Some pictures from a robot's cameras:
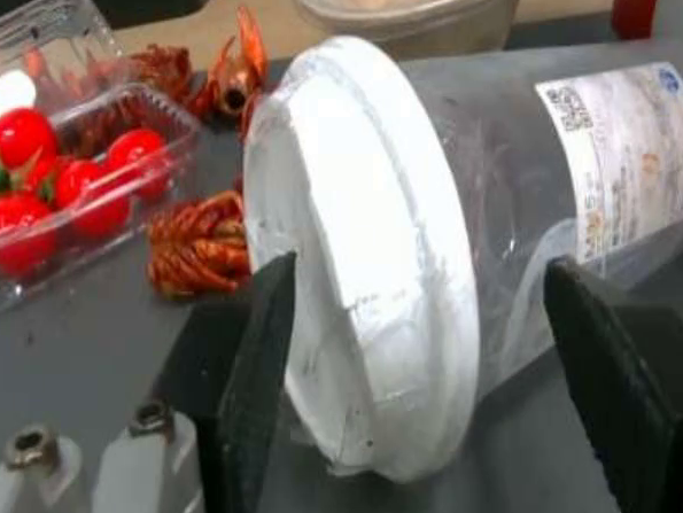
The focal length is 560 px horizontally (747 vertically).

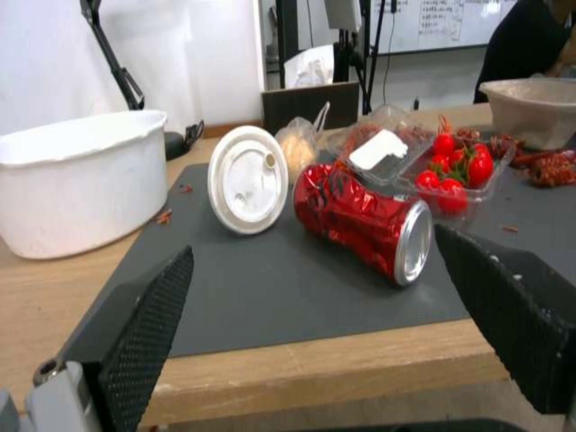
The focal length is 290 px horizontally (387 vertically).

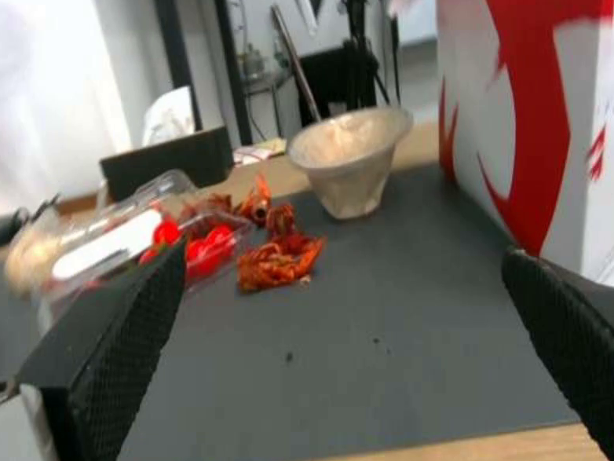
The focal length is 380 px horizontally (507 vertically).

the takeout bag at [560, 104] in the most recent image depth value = 23.5 centimetres
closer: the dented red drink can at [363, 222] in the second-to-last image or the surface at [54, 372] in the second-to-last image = the surface at [54, 372] in the second-to-last image
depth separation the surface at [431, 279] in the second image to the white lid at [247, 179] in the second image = 6.3 centimetres
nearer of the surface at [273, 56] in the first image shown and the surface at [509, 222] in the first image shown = the surface at [509, 222] in the first image shown
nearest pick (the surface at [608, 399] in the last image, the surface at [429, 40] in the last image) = the surface at [608, 399] in the last image
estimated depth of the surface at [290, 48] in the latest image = 247.6 centimetres
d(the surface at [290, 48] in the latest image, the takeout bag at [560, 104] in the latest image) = 240.2 centimetres
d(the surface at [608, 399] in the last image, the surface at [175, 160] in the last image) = 73.7 centimetres
